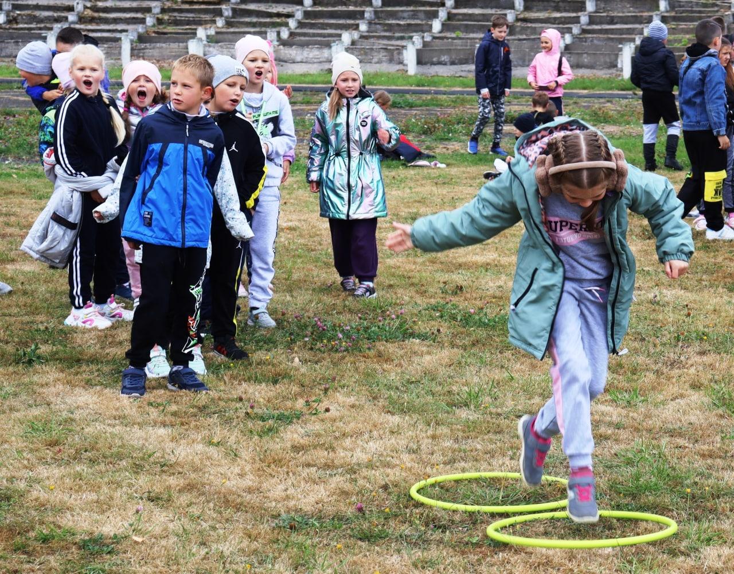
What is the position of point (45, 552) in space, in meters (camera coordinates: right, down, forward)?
(-1.31, 1.08, 4.01)

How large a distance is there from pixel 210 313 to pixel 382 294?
1895 mm

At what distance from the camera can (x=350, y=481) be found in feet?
15.8

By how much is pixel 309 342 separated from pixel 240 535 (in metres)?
3.13

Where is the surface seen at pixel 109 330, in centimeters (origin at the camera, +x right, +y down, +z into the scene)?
(-196, 33, 747)

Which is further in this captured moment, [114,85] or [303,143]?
[114,85]

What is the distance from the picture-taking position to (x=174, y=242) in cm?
576

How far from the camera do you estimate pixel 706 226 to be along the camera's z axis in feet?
35.5

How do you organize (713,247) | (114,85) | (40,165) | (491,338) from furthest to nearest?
(114,85) → (40,165) → (713,247) → (491,338)

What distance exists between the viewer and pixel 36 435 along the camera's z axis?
17.3ft

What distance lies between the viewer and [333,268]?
31.9ft

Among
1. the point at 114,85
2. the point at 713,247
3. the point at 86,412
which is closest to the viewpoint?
the point at 86,412

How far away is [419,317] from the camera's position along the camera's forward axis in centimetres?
798

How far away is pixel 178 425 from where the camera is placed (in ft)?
18.1

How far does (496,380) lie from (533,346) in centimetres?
211

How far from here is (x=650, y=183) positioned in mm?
4211

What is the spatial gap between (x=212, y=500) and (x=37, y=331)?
11.1ft

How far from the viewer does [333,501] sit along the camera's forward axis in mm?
4578

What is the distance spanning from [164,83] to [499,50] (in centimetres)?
1366

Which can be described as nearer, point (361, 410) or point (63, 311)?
point (361, 410)

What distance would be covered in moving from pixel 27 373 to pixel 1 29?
36671mm

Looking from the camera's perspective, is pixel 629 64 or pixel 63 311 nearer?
pixel 63 311

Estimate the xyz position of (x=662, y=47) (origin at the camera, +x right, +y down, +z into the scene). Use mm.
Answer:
(4394, -3550, 14625)
